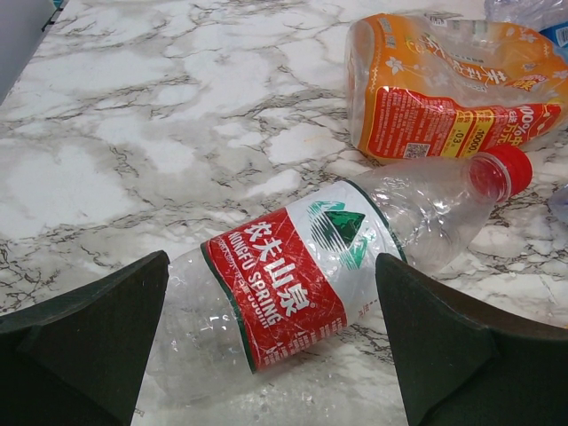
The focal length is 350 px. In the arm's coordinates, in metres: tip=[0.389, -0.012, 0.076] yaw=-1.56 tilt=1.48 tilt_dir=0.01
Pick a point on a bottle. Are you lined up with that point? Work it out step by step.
Bottle: at (279, 283)
Where the gripper would land if it went straight down: (272, 267)
Offset right in the picture ≈ 0.003 m
Offset up in the picture ≈ -0.007 m
Picture right, in the arm's axes = (cos(yaw), sin(yaw)) = (cos(-1.56), sin(-1.56)) = (0.011, -1.000)
Picture up, in the arm's axes = (-sin(yaw), cos(yaw)) = (1.000, 0.011)
Move = offset right × picture right + offset up × picture up = 0.003 × (0.011, -1.000) + (-0.007) × (1.000, 0.011) = (-0.007, -0.003) m
Target = tip + move = (0.389, -0.012) + (-0.007, -0.003) = (0.382, -0.015) m
Length of the move = √((-0.007)² + (-0.003)²) = 0.008 m
Lined up (within 0.02 m)? 0.008 < 0.02, so yes
